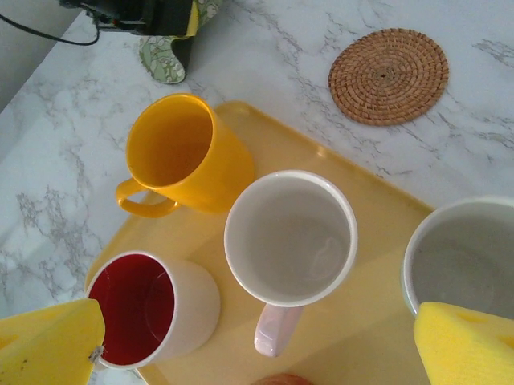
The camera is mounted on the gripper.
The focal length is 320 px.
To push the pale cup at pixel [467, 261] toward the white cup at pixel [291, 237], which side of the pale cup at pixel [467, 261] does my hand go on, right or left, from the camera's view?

right

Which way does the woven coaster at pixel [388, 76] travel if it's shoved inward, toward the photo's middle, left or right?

left

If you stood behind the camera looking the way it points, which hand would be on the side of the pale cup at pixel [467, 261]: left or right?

right

